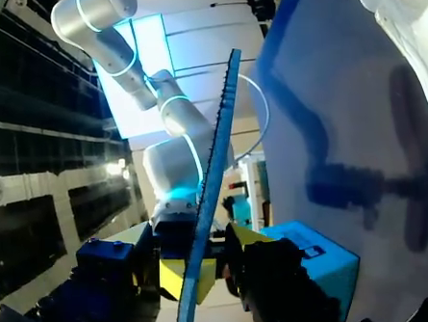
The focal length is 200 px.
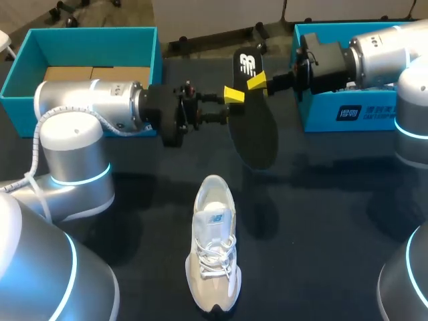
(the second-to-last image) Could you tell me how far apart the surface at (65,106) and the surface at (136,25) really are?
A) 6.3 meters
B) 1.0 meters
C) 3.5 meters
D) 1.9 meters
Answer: C
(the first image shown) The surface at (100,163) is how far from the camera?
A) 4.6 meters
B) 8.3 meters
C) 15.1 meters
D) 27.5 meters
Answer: A
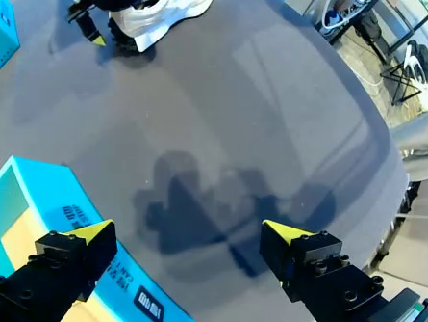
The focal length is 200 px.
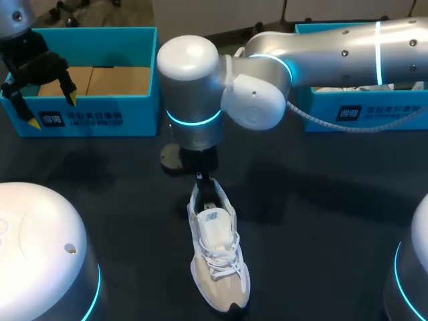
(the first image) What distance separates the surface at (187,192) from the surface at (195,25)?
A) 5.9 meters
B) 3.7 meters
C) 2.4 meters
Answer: C
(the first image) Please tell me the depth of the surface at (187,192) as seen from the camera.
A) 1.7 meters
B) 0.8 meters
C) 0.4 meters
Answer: C
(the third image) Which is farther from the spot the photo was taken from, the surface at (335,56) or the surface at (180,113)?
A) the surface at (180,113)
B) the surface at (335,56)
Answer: B
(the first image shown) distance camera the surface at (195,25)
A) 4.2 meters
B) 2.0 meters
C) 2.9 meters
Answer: B
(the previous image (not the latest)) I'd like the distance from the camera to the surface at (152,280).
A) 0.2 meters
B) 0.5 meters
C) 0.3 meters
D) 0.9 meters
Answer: C
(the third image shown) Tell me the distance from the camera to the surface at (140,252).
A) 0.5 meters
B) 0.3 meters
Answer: B
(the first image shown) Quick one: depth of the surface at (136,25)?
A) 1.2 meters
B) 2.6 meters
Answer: A
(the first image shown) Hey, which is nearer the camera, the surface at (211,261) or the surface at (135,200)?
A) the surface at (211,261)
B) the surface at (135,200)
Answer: A
